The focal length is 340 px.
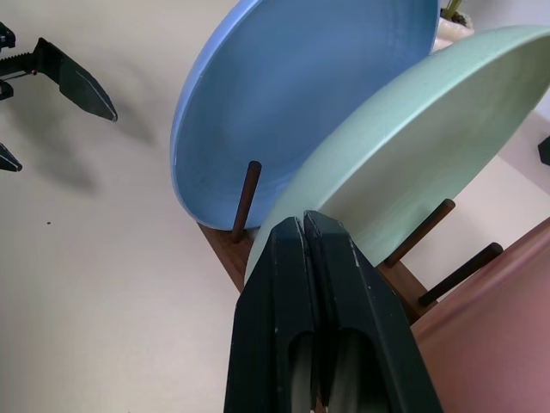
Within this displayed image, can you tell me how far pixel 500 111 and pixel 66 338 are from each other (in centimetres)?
28.0

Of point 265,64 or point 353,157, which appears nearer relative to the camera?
point 353,157

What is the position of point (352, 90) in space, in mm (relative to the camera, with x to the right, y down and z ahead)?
(55, -79, 228)

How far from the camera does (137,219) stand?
0.264 metres

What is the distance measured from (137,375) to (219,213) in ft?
0.354

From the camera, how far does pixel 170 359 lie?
0.687ft

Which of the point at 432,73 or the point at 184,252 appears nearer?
the point at 432,73

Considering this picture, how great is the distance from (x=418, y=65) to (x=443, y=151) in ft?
0.329

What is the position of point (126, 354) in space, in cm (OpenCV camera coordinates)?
(-8.7, 8.9, 20.5)

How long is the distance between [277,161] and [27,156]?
20.2cm

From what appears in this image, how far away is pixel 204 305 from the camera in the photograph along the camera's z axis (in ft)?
0.777

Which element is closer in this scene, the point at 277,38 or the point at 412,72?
the point at 412,72

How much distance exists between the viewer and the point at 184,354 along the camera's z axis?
21.3cm

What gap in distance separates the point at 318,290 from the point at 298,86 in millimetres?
165

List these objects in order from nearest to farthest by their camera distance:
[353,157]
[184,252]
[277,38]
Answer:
[353,157] < [277,38] < [184,252]

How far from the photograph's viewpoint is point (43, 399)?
18.2 centimetres

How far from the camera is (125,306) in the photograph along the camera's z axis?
8.73 inches

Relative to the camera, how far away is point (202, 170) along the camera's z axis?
0.199 metres

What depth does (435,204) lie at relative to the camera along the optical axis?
21.7cm

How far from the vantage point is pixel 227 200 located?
0.227m

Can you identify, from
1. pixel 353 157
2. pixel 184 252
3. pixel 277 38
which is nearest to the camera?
pixel 353 157

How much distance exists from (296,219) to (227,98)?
109 mm

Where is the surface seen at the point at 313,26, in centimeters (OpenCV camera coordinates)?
(2.3, -9.8, 18.2)
